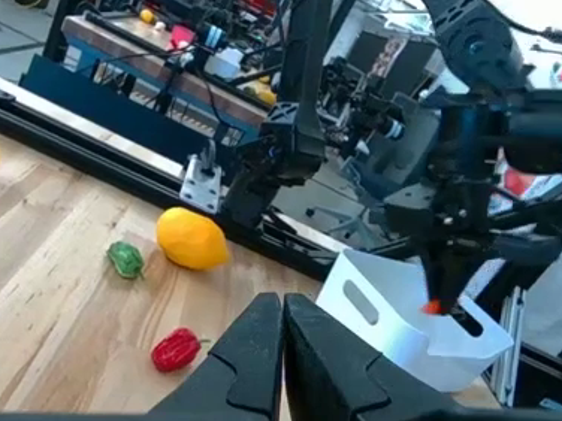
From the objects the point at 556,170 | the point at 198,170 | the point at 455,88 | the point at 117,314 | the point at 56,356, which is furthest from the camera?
the point at 198,170

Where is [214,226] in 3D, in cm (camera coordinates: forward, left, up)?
(49.0, 6.8, -1.6)

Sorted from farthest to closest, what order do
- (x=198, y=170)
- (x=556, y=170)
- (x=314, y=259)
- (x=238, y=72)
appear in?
(x=238, y=72), (x=198, y=170), (x=314, y=259), (x=556, y=170)

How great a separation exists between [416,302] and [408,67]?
4607mm

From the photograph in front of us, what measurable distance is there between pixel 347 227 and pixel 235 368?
338.8 cm

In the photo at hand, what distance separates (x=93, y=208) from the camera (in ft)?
1.643

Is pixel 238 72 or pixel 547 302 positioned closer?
pixel 238 72

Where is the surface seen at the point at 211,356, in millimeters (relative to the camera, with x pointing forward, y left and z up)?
(71, 11, -22)

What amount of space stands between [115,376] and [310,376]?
0.283 metres

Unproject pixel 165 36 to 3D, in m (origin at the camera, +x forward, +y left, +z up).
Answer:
(2.070, 0.499, 0.743)

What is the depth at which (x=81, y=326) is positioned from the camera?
34.2cm

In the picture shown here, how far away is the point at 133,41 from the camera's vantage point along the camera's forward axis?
159.8 cm

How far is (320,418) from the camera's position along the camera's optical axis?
7.1cm

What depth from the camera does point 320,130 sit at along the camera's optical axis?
58.6cm

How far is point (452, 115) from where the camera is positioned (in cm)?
46.3

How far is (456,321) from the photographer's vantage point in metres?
0.597

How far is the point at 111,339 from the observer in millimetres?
347

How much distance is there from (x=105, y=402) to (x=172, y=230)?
0.677ft

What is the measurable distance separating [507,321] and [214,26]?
3.739 feet

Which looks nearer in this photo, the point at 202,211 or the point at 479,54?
the point at 479,54

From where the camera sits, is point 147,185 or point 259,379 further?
point 147,185

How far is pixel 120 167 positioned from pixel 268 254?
0.214 m

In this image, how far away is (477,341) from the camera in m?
0.569
